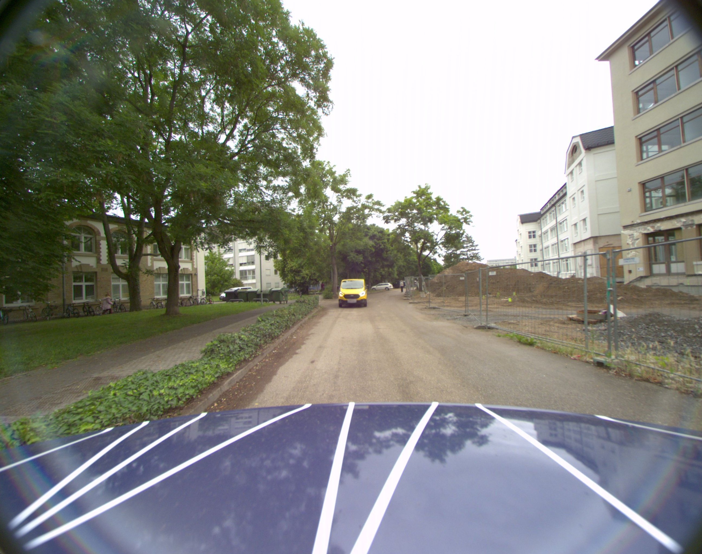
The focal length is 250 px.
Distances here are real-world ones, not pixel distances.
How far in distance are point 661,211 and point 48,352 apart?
114 feet

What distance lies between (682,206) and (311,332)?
27411 mm

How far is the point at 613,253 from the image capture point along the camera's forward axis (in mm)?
30222

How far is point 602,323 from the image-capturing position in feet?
23.6

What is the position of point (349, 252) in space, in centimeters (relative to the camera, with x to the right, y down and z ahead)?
(-31, -326, 2967)

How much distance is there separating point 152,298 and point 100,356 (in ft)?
63.8

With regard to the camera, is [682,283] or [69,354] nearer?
[69,354]

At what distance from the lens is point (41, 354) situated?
6.21m

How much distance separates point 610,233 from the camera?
30.2 metres

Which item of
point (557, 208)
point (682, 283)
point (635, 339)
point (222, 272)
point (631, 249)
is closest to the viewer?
point (635, 339)

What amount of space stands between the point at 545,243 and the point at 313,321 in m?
75.6

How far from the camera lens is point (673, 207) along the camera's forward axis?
1813 cm

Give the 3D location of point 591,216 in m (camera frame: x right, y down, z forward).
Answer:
(29.97, -7.89, 30.84)

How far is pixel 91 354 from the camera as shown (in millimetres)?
6229

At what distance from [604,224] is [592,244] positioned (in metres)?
2.57

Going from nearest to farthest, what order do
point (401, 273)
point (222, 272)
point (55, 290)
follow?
point (55, 290), point (222, 272), point (401, 273)

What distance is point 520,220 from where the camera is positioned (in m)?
73.9

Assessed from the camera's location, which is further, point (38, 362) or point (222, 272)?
point (222, 272)

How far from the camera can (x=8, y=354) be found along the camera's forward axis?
6.33 metres

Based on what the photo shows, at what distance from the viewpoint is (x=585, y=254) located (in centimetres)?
3367

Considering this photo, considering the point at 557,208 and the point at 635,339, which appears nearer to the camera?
the point at 635,339

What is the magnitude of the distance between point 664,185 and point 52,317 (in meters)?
43.9

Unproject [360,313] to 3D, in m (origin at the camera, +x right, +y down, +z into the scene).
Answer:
(0.46, 2.02, 14.86)
